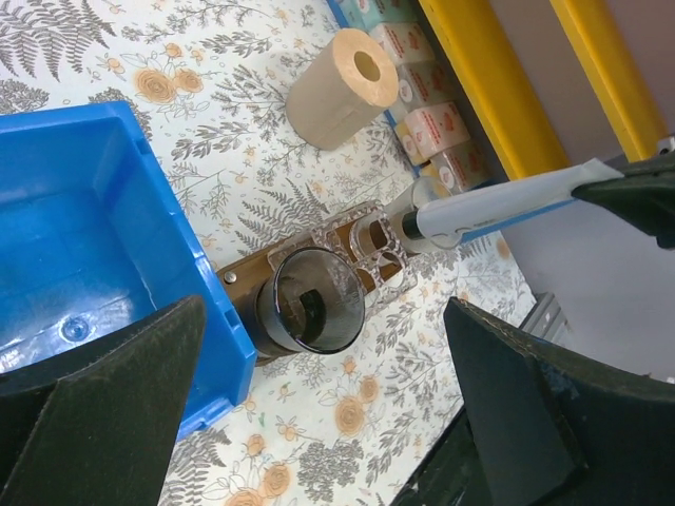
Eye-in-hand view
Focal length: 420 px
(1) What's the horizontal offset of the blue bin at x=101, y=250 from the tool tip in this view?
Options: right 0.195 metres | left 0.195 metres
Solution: left 0.195 metres
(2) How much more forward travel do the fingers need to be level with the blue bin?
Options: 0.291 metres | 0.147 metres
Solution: 0.147 metres
